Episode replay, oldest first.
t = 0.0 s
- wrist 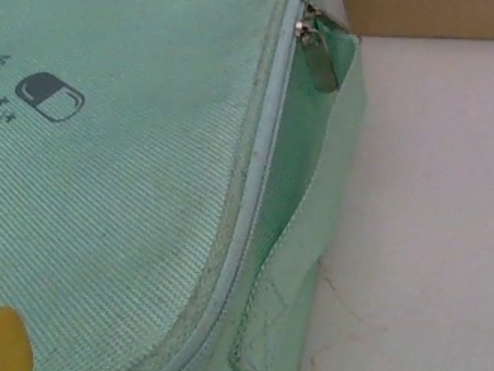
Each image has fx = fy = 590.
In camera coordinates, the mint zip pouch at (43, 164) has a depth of 8.7 in.
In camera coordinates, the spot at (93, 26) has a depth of 10.5 in.
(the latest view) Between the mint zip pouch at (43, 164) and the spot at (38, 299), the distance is 2.3 in.
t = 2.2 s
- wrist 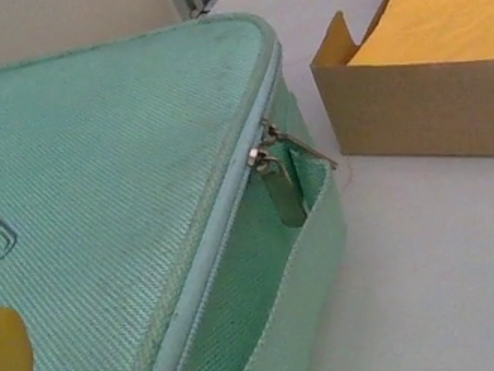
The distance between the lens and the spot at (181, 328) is 6.3 in.
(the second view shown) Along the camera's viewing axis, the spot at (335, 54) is 12.1 in out.
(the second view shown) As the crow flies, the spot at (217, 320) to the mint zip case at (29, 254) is 2.9 in.
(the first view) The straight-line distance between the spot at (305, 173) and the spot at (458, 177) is 3.1 in.
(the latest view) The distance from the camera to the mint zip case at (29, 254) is 8.2 in.
